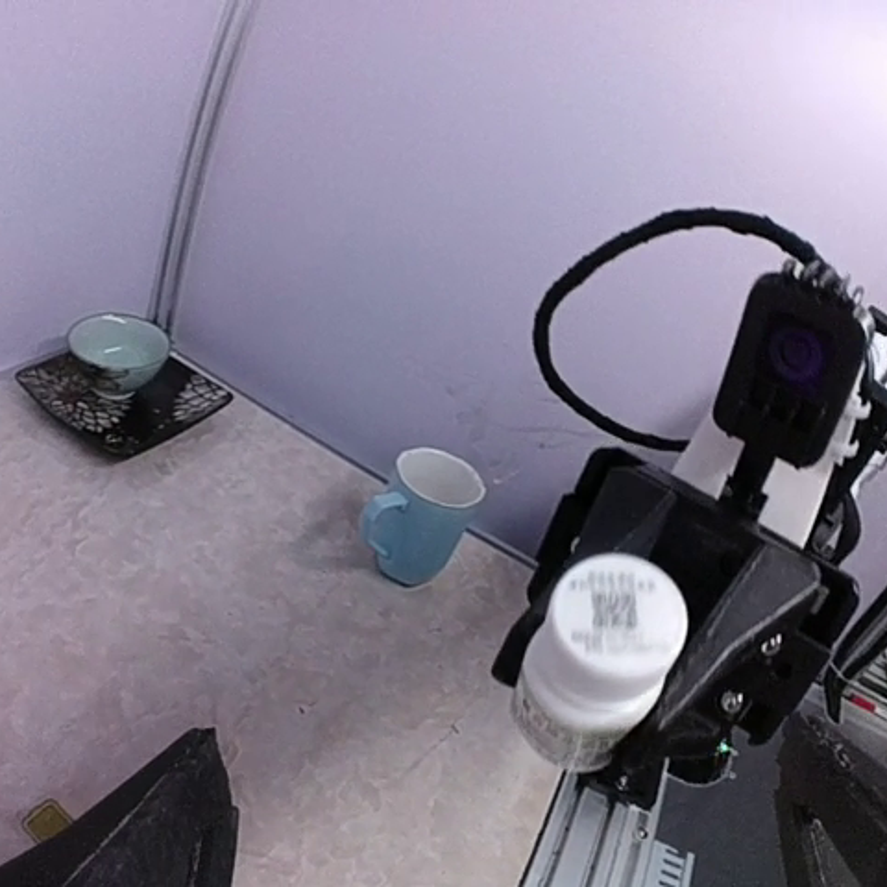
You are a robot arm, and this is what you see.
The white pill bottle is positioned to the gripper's right.
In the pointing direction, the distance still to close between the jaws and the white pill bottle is 1.7 centimetres.
